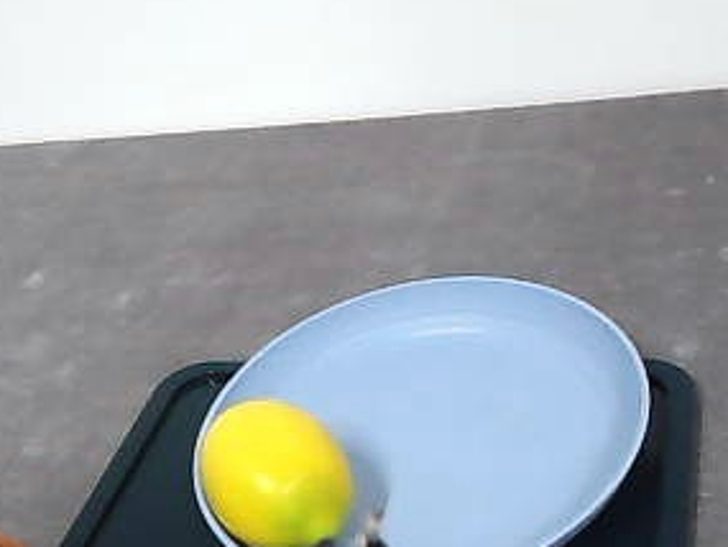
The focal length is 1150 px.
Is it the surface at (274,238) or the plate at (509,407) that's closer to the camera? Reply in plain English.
The plate at (509,407).
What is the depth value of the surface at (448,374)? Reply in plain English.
It's about 54 cm away.
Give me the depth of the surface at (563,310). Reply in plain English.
Roughly 53 cm.
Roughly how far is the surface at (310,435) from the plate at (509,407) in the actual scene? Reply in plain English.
Around 10 cm, point to point.
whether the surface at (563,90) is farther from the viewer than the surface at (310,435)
Yes.
